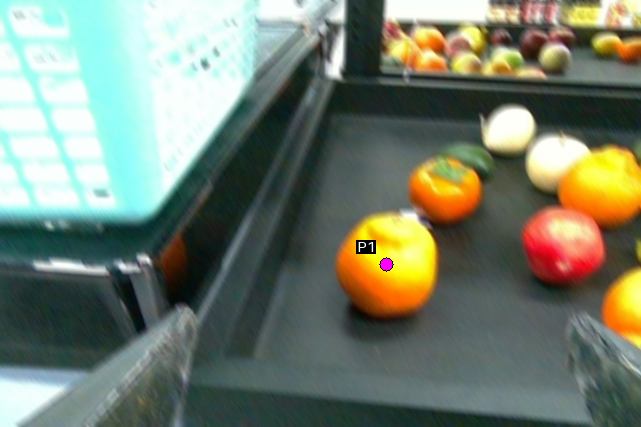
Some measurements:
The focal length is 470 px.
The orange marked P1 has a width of 4.0 inches.
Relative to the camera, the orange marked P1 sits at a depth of 16.9 inches.
